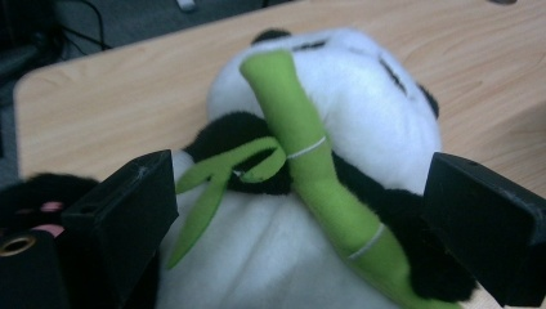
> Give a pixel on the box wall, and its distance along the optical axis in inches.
I'd need a view that shows the box wall, and this one doesn't.
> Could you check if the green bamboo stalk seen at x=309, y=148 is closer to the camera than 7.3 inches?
Yes.
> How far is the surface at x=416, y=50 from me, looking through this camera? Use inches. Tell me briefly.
Roughly 11.8 inches.
